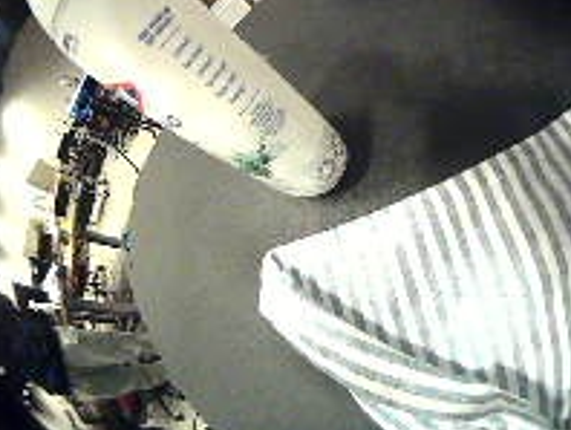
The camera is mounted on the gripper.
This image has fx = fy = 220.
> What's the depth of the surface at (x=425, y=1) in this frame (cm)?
10.9 cm.
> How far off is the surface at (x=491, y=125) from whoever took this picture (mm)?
85 mm.
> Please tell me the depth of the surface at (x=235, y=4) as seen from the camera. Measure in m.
0.544 m.
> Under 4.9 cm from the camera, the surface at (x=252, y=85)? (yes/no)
No.
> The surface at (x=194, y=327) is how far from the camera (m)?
0.201 m.
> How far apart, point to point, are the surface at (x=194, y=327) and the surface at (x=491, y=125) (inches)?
11.4 in.
